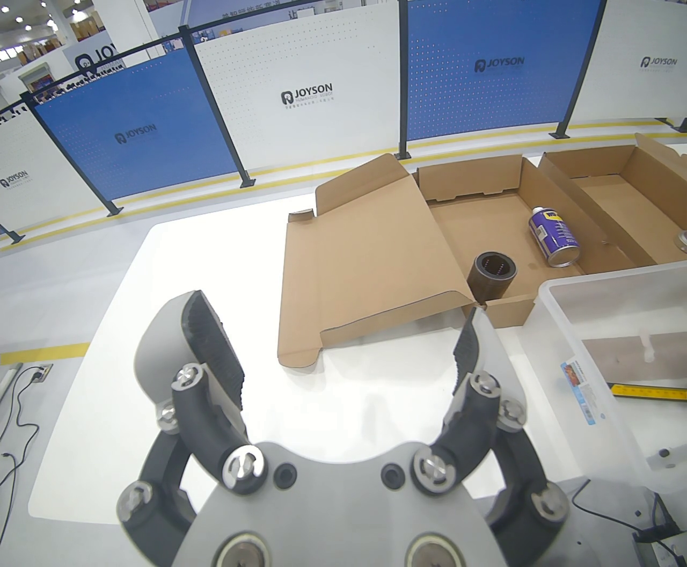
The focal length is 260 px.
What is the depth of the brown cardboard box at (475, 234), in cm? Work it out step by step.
Actual size ≈ 48.8 cm
Opposite edges: (283, 272), (586, 213)
Apparent size = sqrt((586 - 283)^2 + (272 - 213)^2) = 309 px
Distance from the camera = focal length * actual size / apparent size = 260 * 48.8 / 309 = 41.1 cm
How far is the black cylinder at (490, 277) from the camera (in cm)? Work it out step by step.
Actual size ≈ 4.9 cm
Opposite edges: (472, 266), (506, 288)
Apparent size = sqrt((506 - 472)^2 + (288 - 266)^2) = 40 px
Distance from the camera = focal length * actual size / apparent size = 260 * 4.9 / 40 = 31.9 cm
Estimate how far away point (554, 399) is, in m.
0.270
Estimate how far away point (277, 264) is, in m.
0.484
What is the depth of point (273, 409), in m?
0.324
